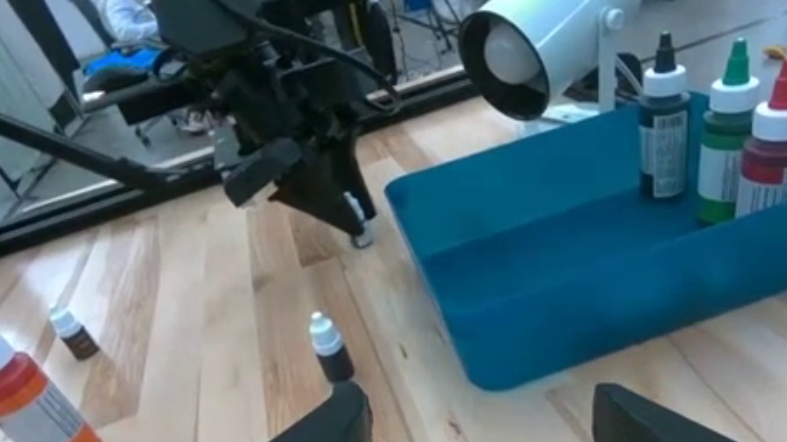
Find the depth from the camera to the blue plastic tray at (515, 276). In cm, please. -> 41.2 cm.
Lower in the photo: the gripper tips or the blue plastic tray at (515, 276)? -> The gripper tips.
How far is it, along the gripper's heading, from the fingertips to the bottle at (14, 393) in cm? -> 17.6 cm.
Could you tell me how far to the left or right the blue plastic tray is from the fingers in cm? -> 5.1 cm to the right.
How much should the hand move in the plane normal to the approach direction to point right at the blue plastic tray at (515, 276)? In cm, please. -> 5.1 cm to the right, 6.8 cm down.
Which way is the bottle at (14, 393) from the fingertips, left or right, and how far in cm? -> 24.0 cm to the left.
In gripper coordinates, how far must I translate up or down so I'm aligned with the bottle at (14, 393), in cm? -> 9.7 cm down.
